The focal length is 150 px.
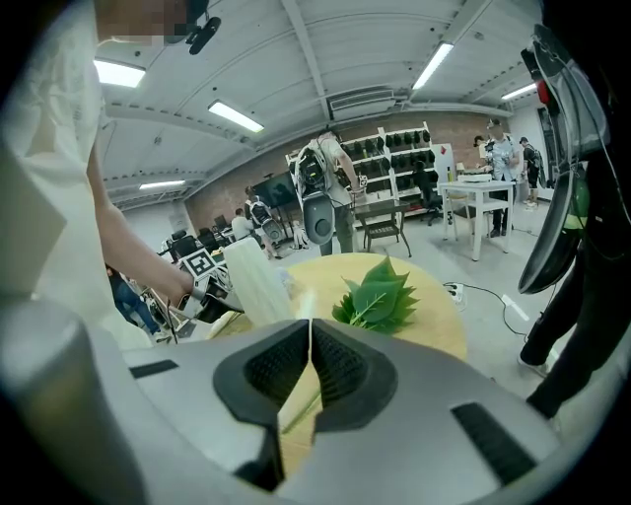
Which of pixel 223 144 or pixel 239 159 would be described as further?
pixel 239 159

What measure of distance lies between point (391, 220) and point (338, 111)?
2545 mm

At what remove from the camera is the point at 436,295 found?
0.856 feet

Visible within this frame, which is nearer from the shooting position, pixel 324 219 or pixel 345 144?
pixel 324 219

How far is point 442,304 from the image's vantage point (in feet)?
0.769

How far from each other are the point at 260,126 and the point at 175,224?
14.307ft

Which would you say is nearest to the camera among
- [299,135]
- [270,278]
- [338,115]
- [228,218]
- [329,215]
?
[270,278]

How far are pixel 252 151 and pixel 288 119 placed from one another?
1.294m

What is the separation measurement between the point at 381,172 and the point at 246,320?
3.276 metres

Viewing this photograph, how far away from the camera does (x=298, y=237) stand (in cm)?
302.8

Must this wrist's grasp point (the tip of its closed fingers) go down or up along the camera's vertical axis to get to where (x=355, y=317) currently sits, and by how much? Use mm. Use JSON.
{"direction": "down", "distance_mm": 65}

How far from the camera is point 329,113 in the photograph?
2590mm

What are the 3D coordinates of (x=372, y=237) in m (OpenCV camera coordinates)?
(0.729, -0.133, 1.767)

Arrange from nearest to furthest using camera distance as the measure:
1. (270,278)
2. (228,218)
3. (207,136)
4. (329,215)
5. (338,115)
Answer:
(270,278), (329,215), (207,136), (338,115), (228,218)

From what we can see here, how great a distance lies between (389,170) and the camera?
2537mm

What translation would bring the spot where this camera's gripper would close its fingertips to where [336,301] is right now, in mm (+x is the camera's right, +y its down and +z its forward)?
(64, 76, 239)

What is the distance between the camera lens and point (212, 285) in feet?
1.034

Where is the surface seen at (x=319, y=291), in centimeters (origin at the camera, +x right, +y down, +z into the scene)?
(1.9, 12.0, 39.9)

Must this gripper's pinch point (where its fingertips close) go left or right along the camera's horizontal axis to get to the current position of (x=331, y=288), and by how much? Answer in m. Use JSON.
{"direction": "right", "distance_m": 0.058}

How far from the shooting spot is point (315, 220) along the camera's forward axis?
4.297ft

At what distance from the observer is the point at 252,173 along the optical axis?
365.7 cm

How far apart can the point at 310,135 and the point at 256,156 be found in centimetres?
148.3

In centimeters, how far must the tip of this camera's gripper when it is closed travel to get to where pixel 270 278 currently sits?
10.8

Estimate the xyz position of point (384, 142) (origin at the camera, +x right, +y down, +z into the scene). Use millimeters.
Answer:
(1357, -2019, 2347)

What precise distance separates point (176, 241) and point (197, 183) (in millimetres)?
2552

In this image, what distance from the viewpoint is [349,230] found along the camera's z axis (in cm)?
148.5

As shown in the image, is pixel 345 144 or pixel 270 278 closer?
pixel 270 278
